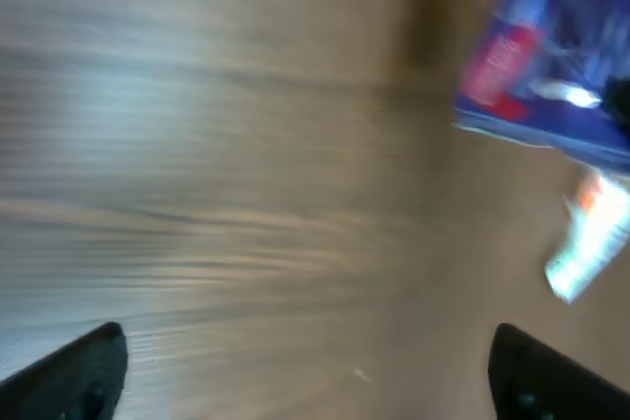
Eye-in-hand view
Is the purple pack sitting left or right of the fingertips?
right
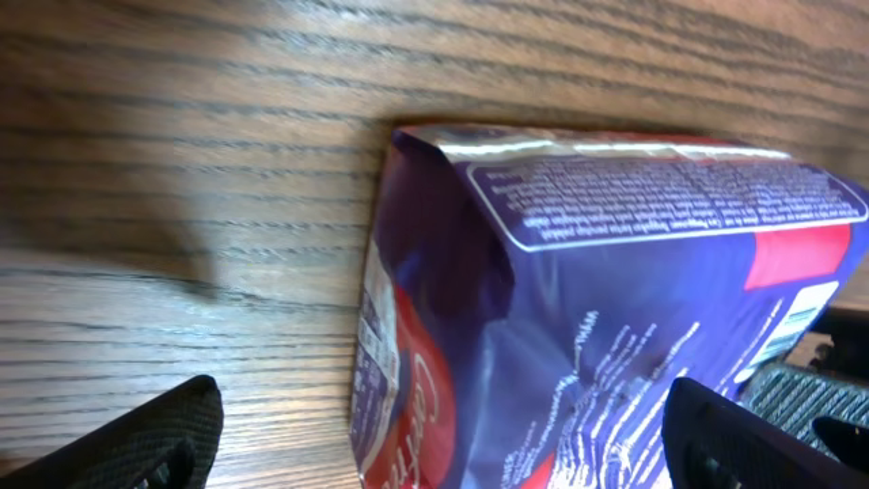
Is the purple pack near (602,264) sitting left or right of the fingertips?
right
